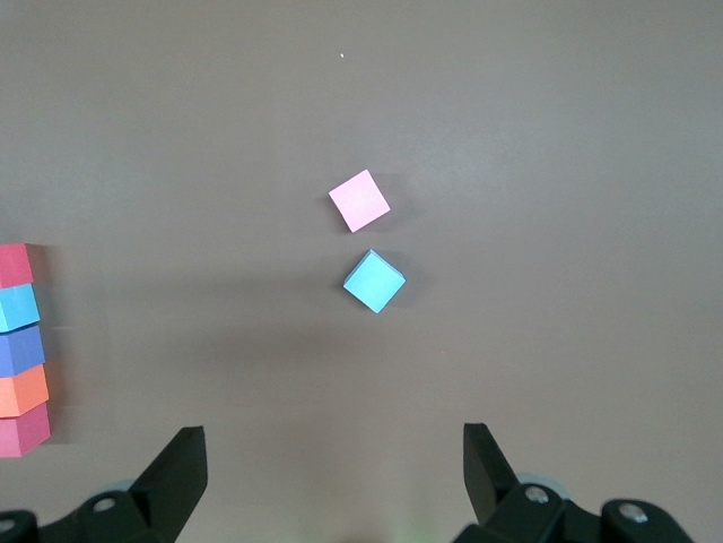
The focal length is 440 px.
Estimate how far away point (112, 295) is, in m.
0.659
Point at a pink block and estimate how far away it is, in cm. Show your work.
Pixel: (359, 200)
Edges: (348, 181), (371, 221)
Span in the image = sqrt((371 - 348)^2 + (221 - 181)^2) = 46 px
Physical span: about 6.0 cm
Distance = focal length * physical span / span in the image = 440 * 6.0 / 46 = 57.4 cm
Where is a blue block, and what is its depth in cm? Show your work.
Pixel: (373, 282)
Edges: (356, 267), (392, 296)
Span in the image = sqrt((392 - 356)^2 + (296 - 267)^2) = 46 px
Physical span: about 6.3 cm
Distance = focal length * physical span / span in the image = 440 * 6.3 / 46 = 60.3 cm
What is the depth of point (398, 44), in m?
0.597
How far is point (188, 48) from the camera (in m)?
0.603
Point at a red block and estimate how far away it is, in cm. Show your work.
Pixel: (16, 274)
Edges: (9, 245), (17, 285)
Span in the image = sqrt((17 - 9)^2 + (285 - 245)^2) = 41 px
Physical span: about 5.8 cm
Distance = focal length * physical span / span in the image = 440 * 5.8 / 41 = 62.2 cm
